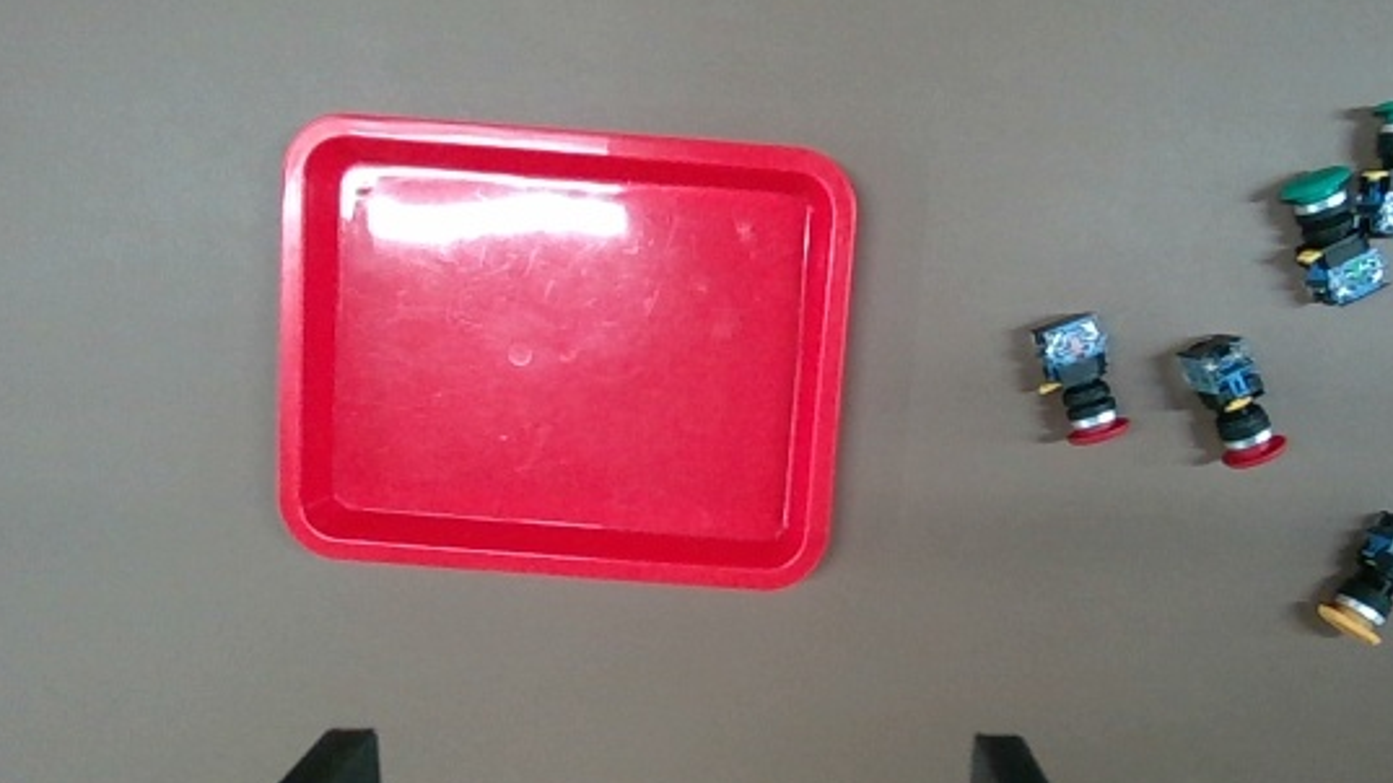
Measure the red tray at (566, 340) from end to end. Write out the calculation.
True span ≈ 33.1 cm
Edges: (284, 332), (841, 372)
Apparent span = √((841 − 284)² + (372 − 332)²) = 558 px
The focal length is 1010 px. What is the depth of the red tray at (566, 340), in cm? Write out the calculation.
Distance from the camera = focal length × true span ÷ apparent span = 1010 × 33.1 ÷ 558 = 59.9 cm
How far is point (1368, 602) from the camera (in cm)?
63.2
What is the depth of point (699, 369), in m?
0.626
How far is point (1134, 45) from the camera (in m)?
0.604
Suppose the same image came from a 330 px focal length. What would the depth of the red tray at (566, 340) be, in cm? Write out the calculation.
Distance from the camera = focal length × true span ÷ apparent span = 330 × 33.1 ÷ 558 = 19.6 cm
